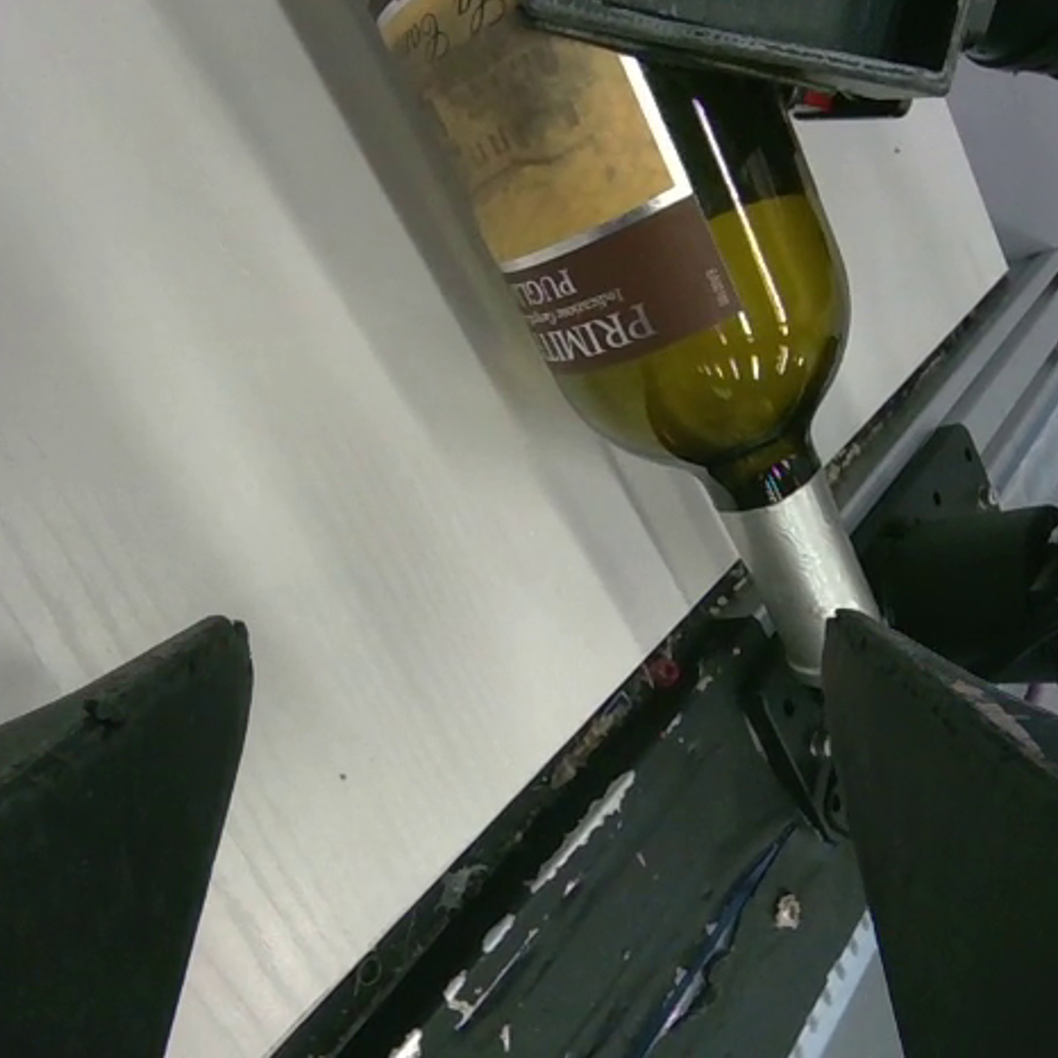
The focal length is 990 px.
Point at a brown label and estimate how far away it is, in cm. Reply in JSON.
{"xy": [541, 103], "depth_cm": 19.3}
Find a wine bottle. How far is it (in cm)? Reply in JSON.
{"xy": [655, 230], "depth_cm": 20.0}
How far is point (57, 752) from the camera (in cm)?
9.3
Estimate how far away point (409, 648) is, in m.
0.243
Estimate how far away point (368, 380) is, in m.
0.245
